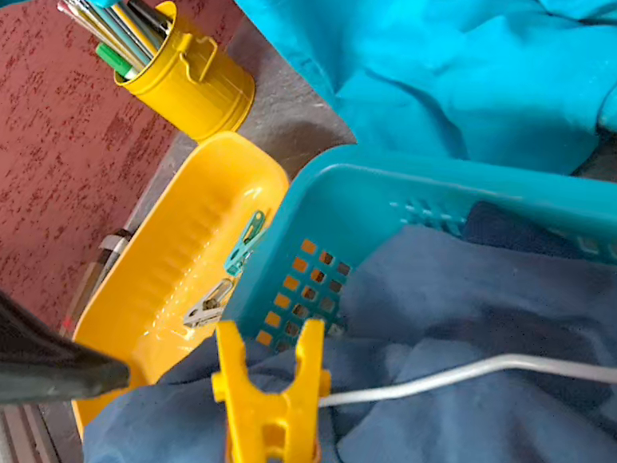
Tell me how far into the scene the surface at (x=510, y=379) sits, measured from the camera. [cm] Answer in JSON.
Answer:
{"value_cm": 16.9}
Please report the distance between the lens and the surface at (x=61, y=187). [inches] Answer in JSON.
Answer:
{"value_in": 25.7}
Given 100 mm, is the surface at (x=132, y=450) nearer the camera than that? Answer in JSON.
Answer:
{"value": false}
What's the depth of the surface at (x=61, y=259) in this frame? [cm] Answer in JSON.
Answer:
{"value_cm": 68.1}
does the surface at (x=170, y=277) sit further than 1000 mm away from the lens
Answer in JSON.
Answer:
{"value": false}
